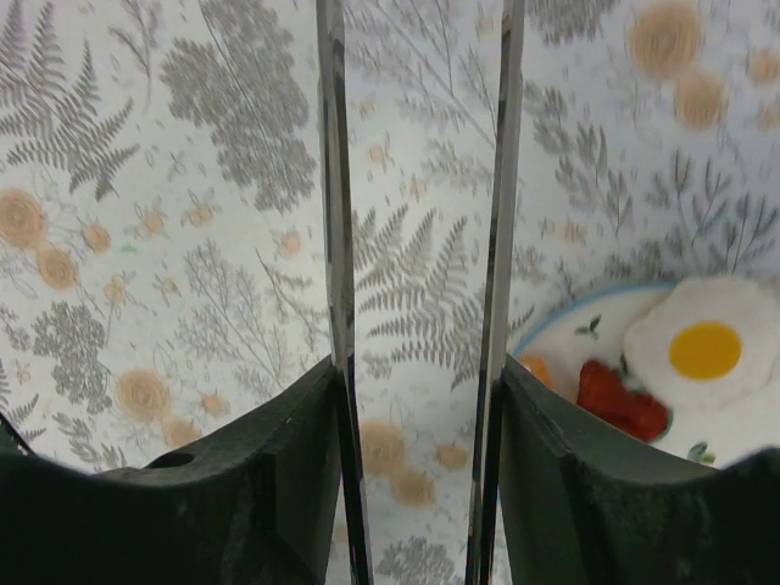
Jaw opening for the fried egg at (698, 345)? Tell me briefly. 8.8 centimeters
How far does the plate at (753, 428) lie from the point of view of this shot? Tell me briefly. 33.4 centimeters, roughly.
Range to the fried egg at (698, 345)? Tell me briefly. Roughly 31.1 centimeters.
